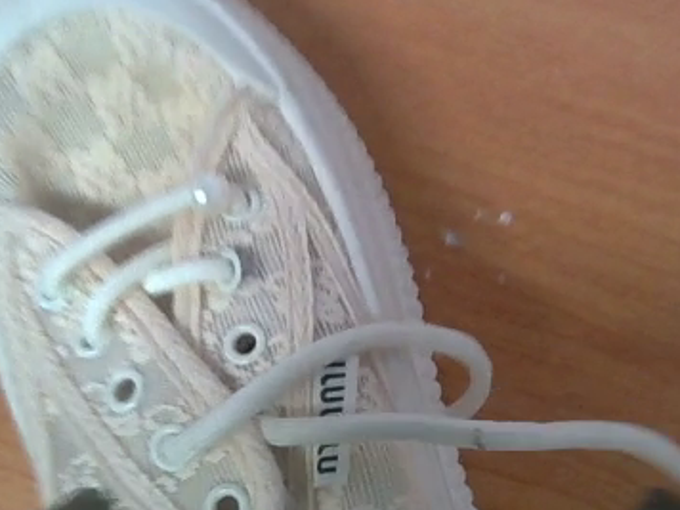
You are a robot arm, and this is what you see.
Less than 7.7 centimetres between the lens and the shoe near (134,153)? No
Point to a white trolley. White trolley not found
